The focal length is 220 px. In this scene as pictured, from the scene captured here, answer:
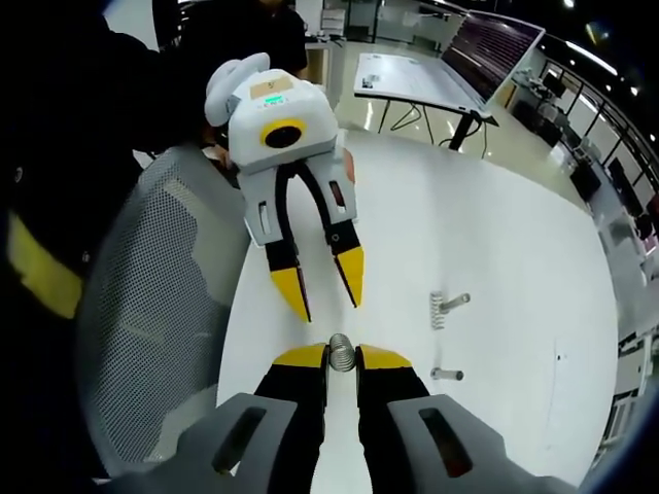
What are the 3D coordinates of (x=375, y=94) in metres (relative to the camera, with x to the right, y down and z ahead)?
(0.064, -0.269, 0.298)

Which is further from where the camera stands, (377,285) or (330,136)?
(377,285)

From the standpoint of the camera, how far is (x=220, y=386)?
0.210m

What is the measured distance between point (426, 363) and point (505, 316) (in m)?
0.161

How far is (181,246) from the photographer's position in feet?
0.692

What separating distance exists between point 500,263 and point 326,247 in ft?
0.989

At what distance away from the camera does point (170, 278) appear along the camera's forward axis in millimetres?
196

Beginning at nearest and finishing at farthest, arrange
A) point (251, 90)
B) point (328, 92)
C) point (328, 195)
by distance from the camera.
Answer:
1. point (251, 90)
2. point (328, 195)
3. point (328, 92)

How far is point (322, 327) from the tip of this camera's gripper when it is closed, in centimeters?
13.4

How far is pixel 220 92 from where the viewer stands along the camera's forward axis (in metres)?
0.093

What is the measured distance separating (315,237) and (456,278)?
21.8 centimetres

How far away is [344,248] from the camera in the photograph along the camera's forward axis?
16.7 cm

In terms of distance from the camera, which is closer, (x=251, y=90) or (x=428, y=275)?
(x=251, y=90)

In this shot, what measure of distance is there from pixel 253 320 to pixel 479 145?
9.180 feet

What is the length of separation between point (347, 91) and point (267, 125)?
2907 mm

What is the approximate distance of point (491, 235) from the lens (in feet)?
1.081

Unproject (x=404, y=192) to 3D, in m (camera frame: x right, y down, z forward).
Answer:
(0.116, -0.103, 0.360)

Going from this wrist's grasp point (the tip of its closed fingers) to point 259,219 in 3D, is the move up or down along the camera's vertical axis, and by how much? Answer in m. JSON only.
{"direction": "up", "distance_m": 0.087}

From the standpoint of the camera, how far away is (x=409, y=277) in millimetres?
289

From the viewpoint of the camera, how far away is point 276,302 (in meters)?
0.267

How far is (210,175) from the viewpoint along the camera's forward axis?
0.779ft

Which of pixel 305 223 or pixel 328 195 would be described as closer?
pixel 328 195

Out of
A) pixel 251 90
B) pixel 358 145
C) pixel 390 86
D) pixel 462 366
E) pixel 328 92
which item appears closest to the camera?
pixel 251 90

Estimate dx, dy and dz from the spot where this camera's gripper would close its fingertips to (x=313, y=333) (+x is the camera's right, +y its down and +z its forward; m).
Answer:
(-0.033, 0.038, 0.125)

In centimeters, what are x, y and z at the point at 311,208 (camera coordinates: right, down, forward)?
(-4.1, -6.8, 33.5)

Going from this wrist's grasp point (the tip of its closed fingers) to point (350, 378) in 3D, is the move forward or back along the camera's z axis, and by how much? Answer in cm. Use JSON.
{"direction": "forward", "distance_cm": 10.2}

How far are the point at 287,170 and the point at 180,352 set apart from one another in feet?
0.805
